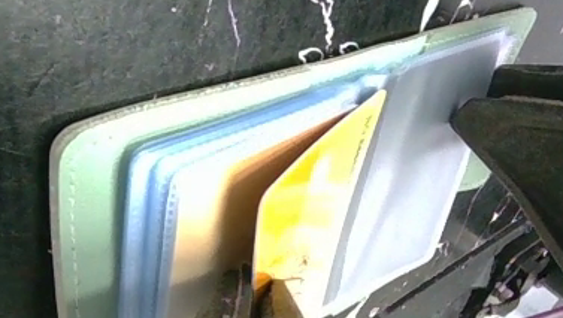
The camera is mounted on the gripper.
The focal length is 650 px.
the surface at (36, 73) depth estimate: 0.095 m
camera range to the surface at (259, 6): 0.120 m
the surface at (459, 94) z distance from camera: 0.193 m
